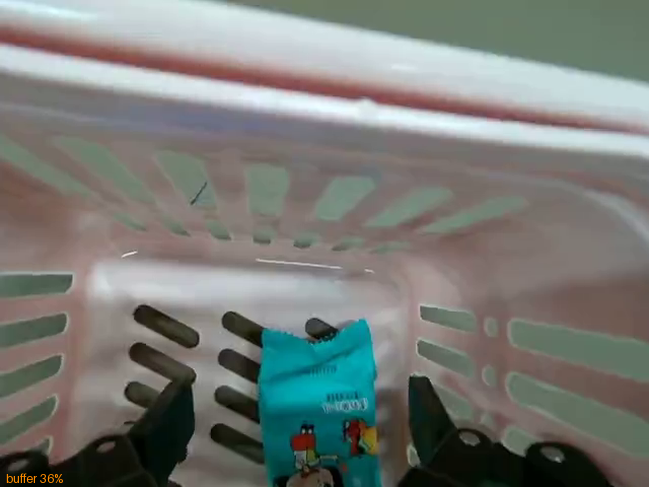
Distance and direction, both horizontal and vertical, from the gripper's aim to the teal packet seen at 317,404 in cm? right 0.5cm, then down 1.3cm
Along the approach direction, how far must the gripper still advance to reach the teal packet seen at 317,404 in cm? 0.8cm
